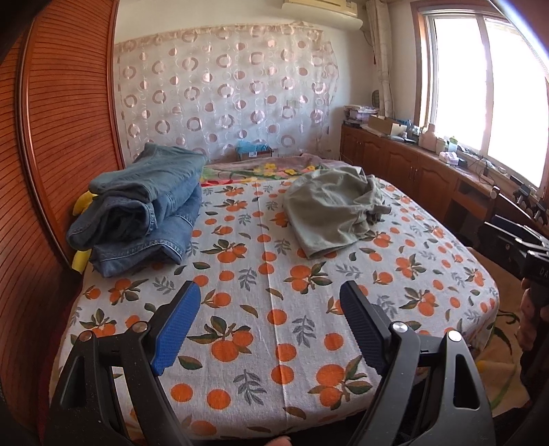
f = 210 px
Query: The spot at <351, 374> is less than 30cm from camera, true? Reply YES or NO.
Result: YES.
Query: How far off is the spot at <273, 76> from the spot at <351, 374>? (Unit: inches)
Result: That's roughly 88.3in.
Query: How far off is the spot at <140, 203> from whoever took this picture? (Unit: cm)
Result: 21.6cm from the camera.
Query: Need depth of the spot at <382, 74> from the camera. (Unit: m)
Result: 1.504m, roughly.
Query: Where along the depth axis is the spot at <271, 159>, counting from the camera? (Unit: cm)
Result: It's about 146.8cm away.
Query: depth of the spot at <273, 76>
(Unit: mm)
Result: Somewhere near 1675mm.
